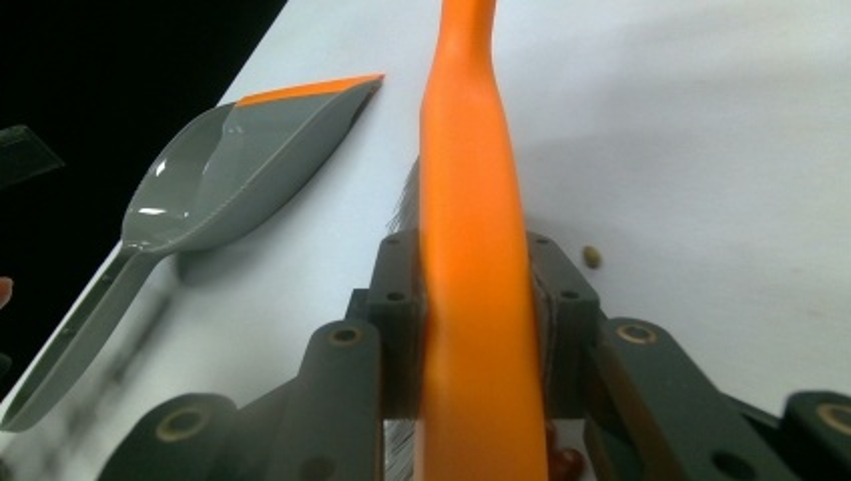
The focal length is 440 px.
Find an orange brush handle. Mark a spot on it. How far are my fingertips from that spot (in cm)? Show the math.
Where the fingertips would meet: at (459, 265), depth ≈ 11.2 cm
Orange brush handle: at (480, 429), depth ≈ 6.9 cm
Forward = object depth - fingertip depth = 6.9 - 11.2 = -4.3 cm
Right of the fingertips ≈ 0.0 cm
Down from the fingertips ≈ 2.4 cm
Distance = √(forward² + right² + down²) = √((-4.3)² + 0.0² + 2.4²) = 4.9 cm
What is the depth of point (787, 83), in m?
0.12
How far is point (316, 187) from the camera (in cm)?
23.5
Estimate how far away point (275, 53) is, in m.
0.39
